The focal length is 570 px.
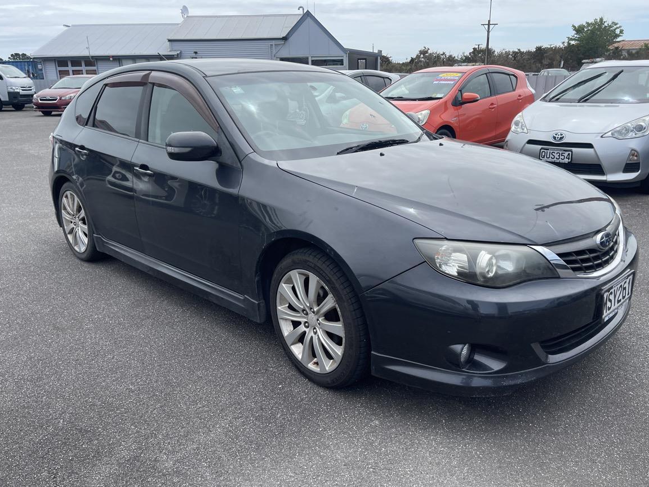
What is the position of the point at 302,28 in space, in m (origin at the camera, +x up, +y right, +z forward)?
(14.34, -1.48, 38.29)

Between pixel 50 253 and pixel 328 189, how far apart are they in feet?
11.3

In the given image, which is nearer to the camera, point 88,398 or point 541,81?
point 88,398

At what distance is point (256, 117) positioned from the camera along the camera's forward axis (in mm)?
3289

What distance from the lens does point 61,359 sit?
3.24m

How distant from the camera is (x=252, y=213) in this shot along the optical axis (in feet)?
9.67

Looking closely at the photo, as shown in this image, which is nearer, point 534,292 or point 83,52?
point 534,292

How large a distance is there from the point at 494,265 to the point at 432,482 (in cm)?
88

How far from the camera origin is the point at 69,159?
14.9 ft

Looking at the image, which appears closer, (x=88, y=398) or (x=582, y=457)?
(x=582, y=457)

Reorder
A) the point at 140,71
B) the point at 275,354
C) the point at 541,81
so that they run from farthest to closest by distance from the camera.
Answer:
the point at 541,81 > the point at 140,71 > the point at 275,354

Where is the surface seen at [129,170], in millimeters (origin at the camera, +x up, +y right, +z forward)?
(477, -1275, 3776)

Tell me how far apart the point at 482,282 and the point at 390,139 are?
1.53 meters

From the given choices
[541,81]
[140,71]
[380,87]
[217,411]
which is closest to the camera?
[217,411]

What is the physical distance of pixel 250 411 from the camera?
2708mm

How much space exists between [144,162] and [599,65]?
22.1ft

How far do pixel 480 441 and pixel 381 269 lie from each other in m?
0.86

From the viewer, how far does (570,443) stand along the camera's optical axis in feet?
7.91

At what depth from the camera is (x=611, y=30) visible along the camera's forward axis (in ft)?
202

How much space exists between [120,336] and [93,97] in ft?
6.67

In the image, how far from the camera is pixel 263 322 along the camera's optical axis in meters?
3.22

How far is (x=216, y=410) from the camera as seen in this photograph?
273 cm

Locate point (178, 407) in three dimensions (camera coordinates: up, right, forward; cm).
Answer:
(-78, -70, 276)
